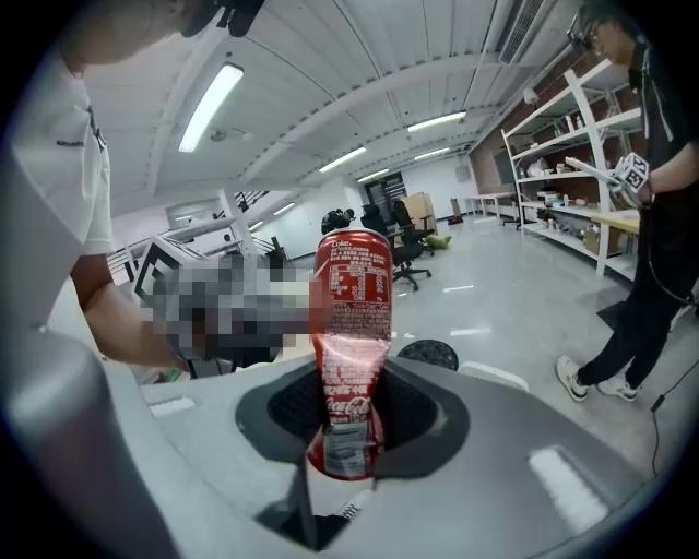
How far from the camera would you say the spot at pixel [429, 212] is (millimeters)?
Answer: 3275mm
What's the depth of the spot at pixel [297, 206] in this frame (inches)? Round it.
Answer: 188in
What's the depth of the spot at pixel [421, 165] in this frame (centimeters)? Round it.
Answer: 472cm
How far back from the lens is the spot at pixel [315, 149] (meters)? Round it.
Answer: 2.99m
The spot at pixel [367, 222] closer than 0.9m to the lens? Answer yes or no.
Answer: No
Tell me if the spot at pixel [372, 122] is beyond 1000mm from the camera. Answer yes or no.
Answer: Yes
